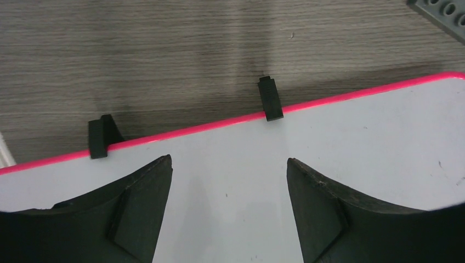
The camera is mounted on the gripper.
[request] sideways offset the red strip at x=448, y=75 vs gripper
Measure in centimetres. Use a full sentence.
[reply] The side offset from the fingertips to the red strip at x=448, y=75 works out to 17.2 cm to the right.
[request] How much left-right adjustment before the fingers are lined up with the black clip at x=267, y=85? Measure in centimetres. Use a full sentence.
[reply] Relative to the jaws, the side-to-side position of the black clip at x=267, y=85 is 2.9 cm to the right.
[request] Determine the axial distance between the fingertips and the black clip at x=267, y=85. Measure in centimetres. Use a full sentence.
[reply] Depth-wise, along the approach, the black clip at x=267, y=85 lies in front of the fingers by 6.0 cm.
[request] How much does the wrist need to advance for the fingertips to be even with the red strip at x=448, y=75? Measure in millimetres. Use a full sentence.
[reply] The fingertips would draw level with the red strip at x=448, y=75 after a forward move of 71 mm.
